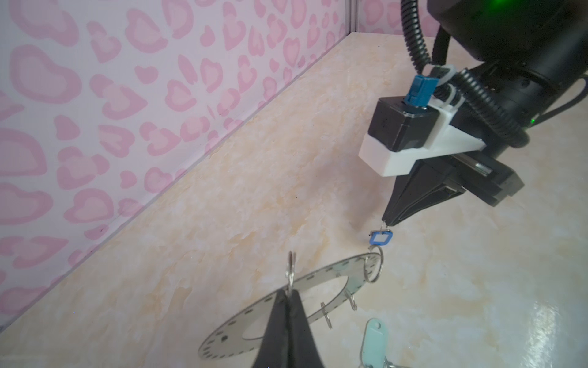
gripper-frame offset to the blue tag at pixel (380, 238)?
right 11.5 centimeters, then down 8.3 centimeters, then forward 13.6 centimeters

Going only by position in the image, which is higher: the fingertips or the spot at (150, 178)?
the spot at (150, 178)

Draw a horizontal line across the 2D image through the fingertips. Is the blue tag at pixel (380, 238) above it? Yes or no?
yes

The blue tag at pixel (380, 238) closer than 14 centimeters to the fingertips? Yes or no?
no

